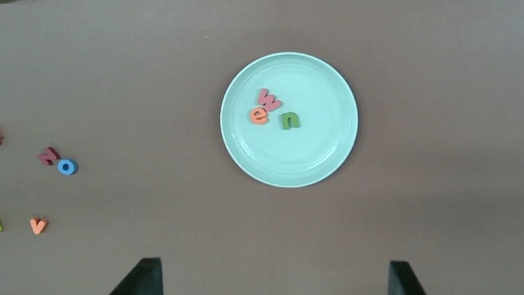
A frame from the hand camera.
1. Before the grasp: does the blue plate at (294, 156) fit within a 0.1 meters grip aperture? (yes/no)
no
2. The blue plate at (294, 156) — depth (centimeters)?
58.7 centimeters
